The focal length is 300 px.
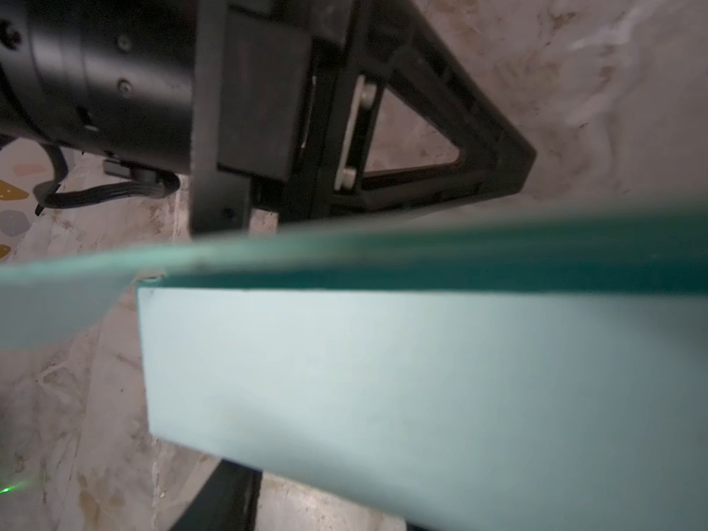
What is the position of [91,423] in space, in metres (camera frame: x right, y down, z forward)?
(-0.203, 0.114, 0.216)

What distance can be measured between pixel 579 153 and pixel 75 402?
1.254 feet

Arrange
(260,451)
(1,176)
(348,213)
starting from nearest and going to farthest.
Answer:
(260,451)
(348,213)
(1,176)

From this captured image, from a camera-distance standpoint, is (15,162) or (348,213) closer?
(348,213)

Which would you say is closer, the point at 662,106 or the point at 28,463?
the point at 662,106

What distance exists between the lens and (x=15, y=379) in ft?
0.886

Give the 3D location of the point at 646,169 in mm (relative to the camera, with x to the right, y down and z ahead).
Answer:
(129, -40, 144)

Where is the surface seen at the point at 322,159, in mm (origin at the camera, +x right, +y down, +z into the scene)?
(-8, -26, 77)

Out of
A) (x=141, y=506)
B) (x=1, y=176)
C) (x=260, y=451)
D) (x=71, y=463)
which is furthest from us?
(x=1, y=176)

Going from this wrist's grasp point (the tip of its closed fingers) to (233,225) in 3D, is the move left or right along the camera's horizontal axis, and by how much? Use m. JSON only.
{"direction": "left", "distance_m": 0.019}

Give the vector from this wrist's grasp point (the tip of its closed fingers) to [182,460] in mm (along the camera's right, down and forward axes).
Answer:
(-99, 65, 85)

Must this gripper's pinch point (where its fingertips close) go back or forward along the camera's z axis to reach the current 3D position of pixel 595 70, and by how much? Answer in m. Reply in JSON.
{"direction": "forward", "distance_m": 0.070}

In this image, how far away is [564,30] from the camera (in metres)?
0.177

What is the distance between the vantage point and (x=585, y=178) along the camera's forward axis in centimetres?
15.1

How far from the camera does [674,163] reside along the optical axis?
0.141 meters

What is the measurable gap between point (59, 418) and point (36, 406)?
4.2 cm

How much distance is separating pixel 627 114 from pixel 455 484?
18.1cm

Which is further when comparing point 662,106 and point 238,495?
point 662,106

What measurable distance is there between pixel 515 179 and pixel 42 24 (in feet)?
0.464

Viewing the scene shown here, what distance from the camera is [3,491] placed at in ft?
0.753

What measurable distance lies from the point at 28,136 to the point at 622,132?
0.768ft

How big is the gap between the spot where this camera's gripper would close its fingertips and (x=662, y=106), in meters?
0.198

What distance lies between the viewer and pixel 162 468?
183mm

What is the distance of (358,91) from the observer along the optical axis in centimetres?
7.5

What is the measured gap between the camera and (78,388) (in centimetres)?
23.3

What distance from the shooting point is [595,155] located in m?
0.152

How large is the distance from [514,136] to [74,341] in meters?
0.360
